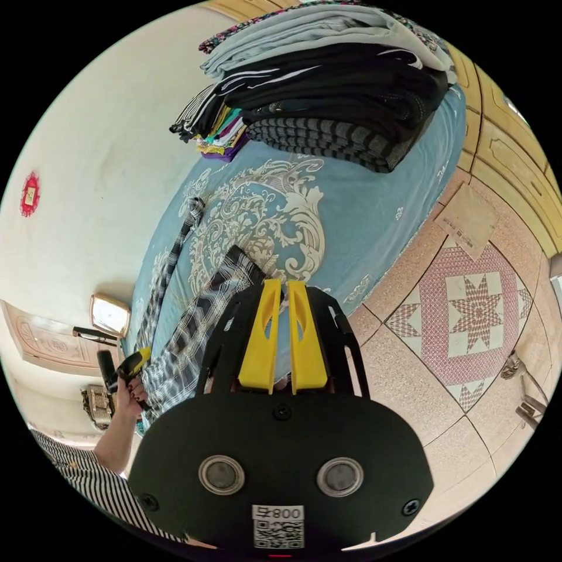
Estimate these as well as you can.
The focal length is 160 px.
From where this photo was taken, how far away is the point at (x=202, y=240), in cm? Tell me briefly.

35.3 cm.

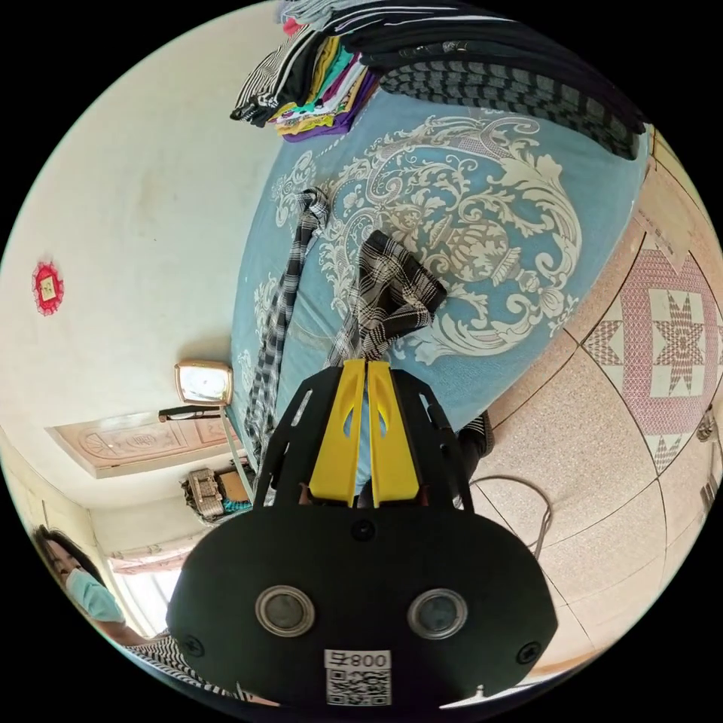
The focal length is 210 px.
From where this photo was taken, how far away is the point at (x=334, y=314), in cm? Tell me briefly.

32.5 cm.

